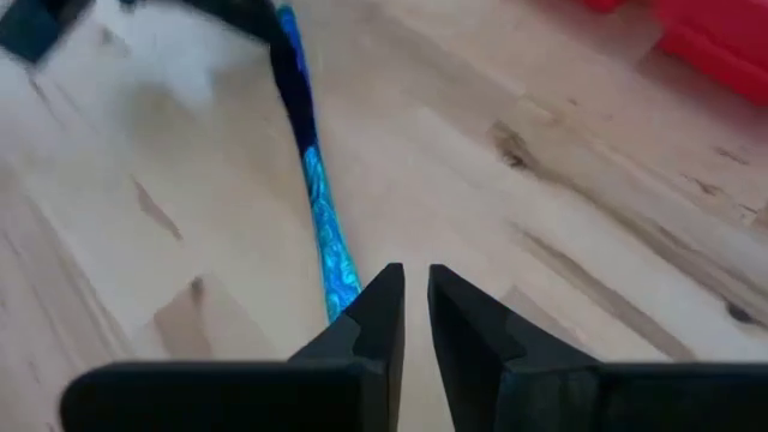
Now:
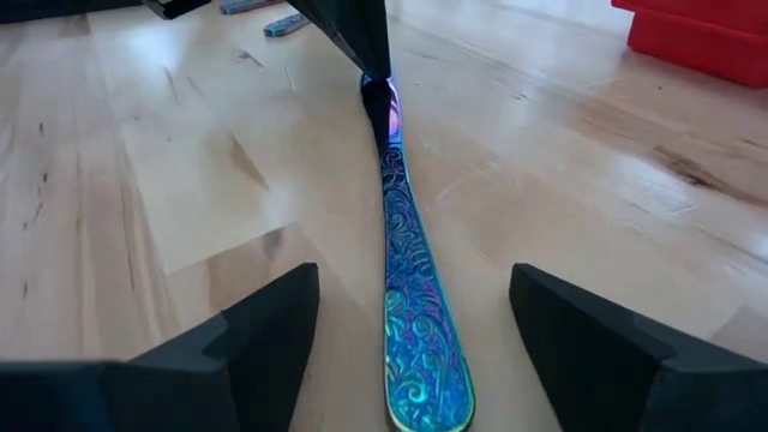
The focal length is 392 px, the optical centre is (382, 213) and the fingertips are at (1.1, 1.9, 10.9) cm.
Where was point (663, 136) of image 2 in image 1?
[504, 104]
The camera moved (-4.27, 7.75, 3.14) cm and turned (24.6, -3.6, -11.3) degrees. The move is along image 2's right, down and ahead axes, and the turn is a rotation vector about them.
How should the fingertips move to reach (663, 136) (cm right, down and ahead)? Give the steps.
Match in image 1: (504, 104)
Lens distortion: small
Without the rotation = (504, 104) rotated by (-24.6, 3.6, 11.3) degrees = (533, 303)
Parallax in y = 303 - 136 = 167 px
Pixels from centre = 303 - 213 = 90 px
Depth = (focal length · move down - pixels from centre · move ahead) / parallax = (392 · 7.75 - 90 · 3.14) / 167 = (3038 - 282.6) / 167 = 2755.4 / 167 = 16.5 cm
Right of the camera ≈ 12.0 cm
Down from the camera ≈ -3.3 cm
Offset = (right, down, depth) - fingertips = (12.0, -3.3, 16.5) - (1.1, 1.9, 10.9) = (10.9, -5.2, 5.6) cm
Between the fingers? no
